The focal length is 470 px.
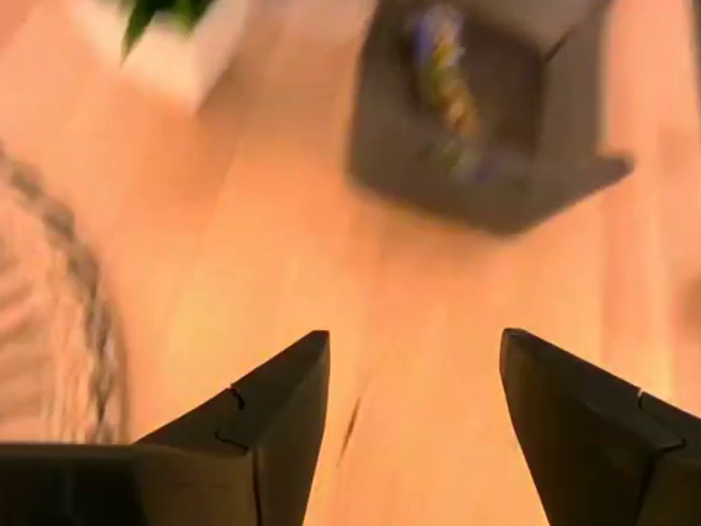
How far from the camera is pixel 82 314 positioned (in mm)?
222

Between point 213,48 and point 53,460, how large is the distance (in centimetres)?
25.9

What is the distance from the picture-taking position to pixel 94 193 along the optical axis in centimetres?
25.3

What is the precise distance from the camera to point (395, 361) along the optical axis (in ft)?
0.82

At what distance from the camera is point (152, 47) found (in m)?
0.23

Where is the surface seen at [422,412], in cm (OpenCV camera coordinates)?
(3.7, 7.7, 24.2)

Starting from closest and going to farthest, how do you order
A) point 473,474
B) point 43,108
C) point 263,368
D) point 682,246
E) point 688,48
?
point 263,368
point 473,474
point 43,108
point 682,246
point 688,48

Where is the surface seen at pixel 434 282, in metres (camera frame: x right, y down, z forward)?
(0.048, 0.011, 0.270)

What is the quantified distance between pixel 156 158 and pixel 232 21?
8.6 centimetres

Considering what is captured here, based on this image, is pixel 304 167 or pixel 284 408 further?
pixel 304 167

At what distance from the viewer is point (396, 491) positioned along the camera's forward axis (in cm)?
22.6

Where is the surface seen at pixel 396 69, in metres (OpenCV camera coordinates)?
(0.031, -0.132, 0.322)

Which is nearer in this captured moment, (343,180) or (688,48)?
(343,180)

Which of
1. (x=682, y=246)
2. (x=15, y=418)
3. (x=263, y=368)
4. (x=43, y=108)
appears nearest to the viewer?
(x=263, y=368)

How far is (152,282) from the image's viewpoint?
0.790 ft

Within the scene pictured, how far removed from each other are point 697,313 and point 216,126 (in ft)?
1.06

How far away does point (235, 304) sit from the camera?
245 mm

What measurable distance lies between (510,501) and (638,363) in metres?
0.12

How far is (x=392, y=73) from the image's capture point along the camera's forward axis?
0.32 m

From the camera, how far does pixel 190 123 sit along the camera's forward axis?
28.0 centimetres

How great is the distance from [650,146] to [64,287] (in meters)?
0.39

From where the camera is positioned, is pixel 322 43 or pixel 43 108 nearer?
pixel 43 108

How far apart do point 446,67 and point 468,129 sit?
0.148 ft
